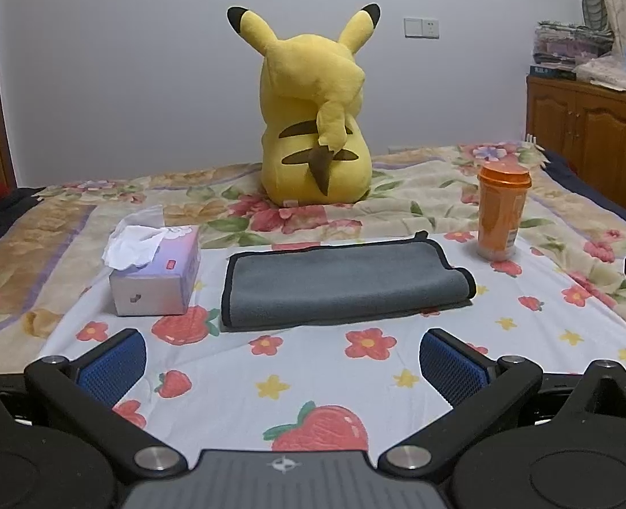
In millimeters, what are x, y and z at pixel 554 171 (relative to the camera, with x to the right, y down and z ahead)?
(678, -222, 1035)

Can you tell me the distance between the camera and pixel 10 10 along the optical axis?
1.33 meters

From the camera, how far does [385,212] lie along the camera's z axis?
2.666ft

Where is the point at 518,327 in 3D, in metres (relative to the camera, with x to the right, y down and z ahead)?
(0.236, 0.086, 0.446)

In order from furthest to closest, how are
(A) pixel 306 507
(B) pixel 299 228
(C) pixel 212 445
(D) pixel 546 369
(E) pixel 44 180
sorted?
(E) pixel 44 180, (B) pixel 299 228, (D) pixel 546 369, (C) pixel 212 445, (A) pixel 306 507

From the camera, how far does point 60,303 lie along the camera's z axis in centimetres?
52.4

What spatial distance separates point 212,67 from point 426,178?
44.00 inches

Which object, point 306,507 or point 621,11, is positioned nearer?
point 306,507

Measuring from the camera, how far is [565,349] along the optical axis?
15.63 inches

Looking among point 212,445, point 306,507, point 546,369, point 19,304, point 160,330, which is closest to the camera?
point 306,507

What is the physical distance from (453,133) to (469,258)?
150.0 cm

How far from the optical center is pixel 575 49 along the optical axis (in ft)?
4.84

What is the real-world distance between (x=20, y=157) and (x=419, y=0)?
6.574 feet

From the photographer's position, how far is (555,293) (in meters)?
0.50

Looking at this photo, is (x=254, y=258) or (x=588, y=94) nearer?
(x=254, y=258)

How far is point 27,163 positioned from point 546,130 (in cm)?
250.2

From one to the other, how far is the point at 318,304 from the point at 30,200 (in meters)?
0.79

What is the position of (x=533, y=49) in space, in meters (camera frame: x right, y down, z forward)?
(1.125, -1.003, 1.748)

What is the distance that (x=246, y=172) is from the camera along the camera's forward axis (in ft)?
3.44

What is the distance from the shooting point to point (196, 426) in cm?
33.0

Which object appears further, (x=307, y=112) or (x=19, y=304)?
(x=307, y=112)

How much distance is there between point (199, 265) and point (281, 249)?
127mm

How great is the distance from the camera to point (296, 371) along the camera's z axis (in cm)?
40.0
